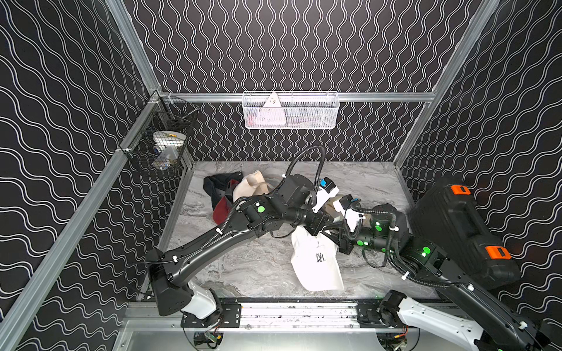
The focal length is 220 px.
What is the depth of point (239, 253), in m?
0.90
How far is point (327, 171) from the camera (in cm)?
120.1
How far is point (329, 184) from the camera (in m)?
0.56
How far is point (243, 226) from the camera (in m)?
0.45
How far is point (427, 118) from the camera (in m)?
1.01
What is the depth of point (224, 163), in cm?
122.6
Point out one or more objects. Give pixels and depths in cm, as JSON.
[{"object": "navy baseball cap", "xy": [218, 184], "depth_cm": 99.6}, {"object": "black orange tool case", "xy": [444, 207], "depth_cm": 78.2}]
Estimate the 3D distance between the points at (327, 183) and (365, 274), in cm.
49.9
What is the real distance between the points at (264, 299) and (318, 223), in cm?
44.7
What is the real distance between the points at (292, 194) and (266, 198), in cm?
7.8
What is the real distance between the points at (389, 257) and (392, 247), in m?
0.03
